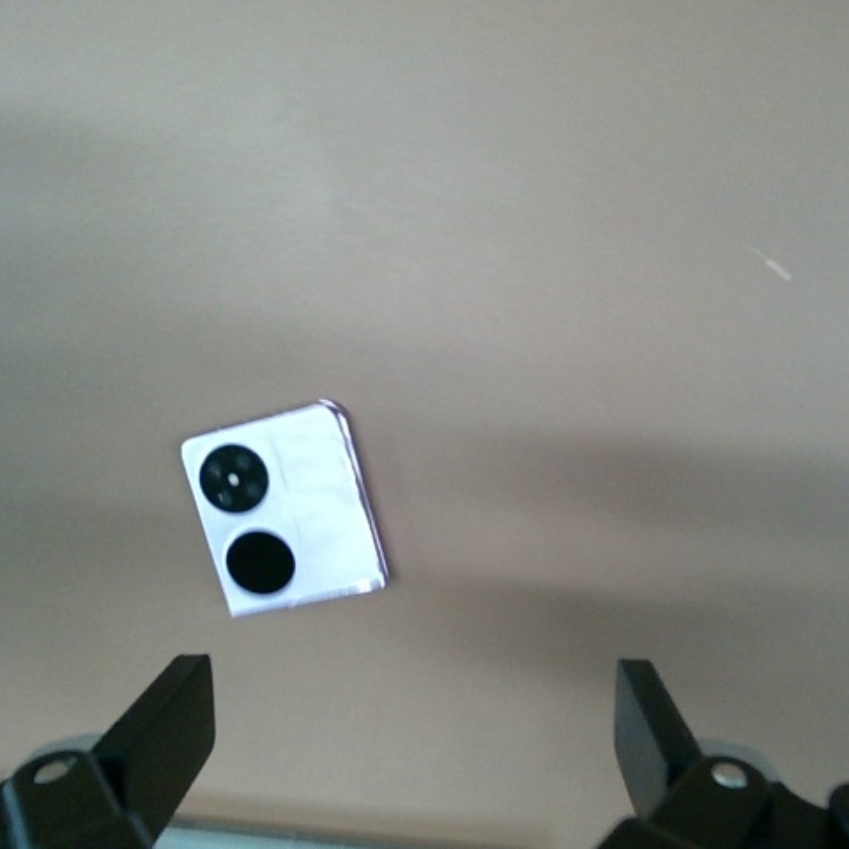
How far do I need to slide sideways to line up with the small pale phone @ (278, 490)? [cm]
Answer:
left by 7.1 cm
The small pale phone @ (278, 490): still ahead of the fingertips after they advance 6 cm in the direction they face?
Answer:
yes
